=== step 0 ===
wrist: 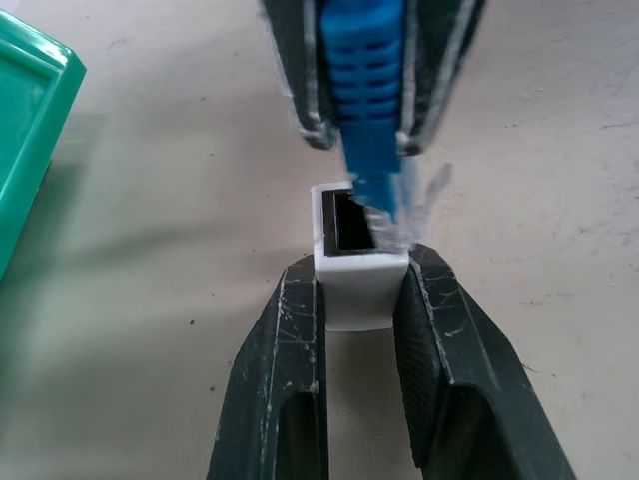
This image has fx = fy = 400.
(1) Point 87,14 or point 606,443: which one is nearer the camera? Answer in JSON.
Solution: {"estimate": "point 606,443"}
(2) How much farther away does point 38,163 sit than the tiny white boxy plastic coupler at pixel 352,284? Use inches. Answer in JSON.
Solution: {"estimate_in": 1.7}
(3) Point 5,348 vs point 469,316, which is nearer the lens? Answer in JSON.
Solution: {"estimate": "point 469,316"}
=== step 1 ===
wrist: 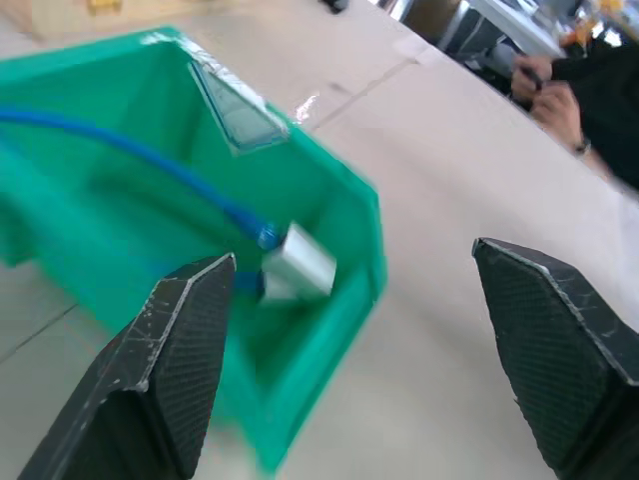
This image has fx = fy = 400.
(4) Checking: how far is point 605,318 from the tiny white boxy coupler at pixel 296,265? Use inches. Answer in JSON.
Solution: {"estimate_in": 5.9}
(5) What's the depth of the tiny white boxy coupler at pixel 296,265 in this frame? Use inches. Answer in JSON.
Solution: {"estimate_in": 7.9}
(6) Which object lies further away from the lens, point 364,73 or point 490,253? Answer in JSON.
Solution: {"estimate": "point 364,73"}
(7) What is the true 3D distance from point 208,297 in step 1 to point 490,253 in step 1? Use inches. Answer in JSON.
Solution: {"estimate_in": 2.5}
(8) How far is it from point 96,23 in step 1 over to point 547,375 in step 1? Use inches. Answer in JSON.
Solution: {"estimate_in": 15.4}
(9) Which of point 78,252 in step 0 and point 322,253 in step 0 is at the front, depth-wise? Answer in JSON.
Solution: {"estimate": "point 322,253 in step 0"}
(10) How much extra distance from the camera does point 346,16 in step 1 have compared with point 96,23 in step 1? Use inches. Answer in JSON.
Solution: {"estimate_in": 10.4}
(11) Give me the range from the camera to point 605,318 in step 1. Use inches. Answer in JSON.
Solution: {"estimate_in": 2.5}
